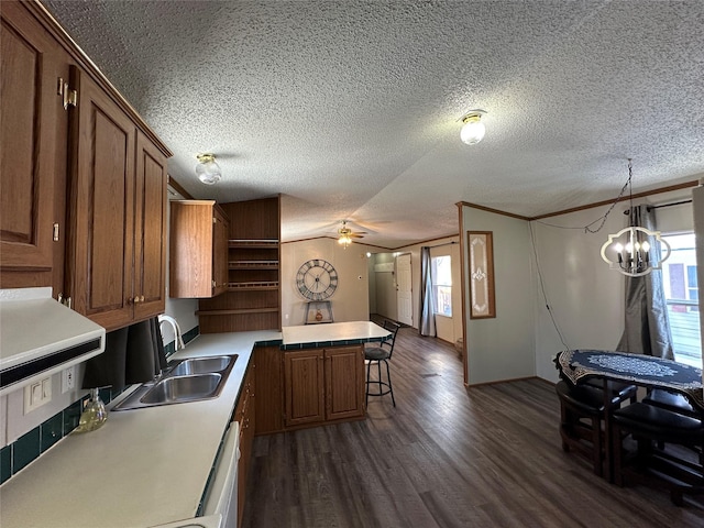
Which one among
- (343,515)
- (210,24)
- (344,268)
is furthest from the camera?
(344,268)

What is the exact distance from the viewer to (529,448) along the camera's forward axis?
259 cm

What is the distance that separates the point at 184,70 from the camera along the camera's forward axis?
121 cm

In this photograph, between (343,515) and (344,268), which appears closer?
(343,515)

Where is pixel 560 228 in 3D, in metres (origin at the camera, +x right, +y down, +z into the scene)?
(2.81, -0.48, 3.98)

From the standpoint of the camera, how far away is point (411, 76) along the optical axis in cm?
145

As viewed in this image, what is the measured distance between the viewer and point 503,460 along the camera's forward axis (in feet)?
7.94

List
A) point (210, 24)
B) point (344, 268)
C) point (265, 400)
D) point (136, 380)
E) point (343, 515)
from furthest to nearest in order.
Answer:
point (344, 268) > point (265, 400) > point (343, 515) > point (136, 380) > point (210, 24)

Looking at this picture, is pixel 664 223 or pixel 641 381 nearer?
pixel 641 381

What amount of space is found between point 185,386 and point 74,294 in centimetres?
139

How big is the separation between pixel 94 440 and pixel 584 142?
3.44 m

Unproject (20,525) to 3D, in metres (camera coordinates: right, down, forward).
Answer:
(-0.84, 0.66, 0.75)

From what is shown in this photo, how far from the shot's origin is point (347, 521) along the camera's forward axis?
1839 millimetres

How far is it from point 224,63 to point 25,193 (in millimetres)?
861

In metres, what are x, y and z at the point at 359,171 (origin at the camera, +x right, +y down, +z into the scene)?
(0.07, -0.86, 2.74)

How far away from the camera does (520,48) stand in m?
1.36

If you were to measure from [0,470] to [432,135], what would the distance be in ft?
8.63

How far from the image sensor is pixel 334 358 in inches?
117

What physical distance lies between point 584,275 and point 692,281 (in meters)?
0.92

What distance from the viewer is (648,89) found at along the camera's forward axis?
5.41 ft

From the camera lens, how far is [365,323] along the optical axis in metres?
3.79

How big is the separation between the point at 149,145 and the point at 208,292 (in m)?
1.32

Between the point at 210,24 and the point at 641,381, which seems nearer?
the point at 210,24
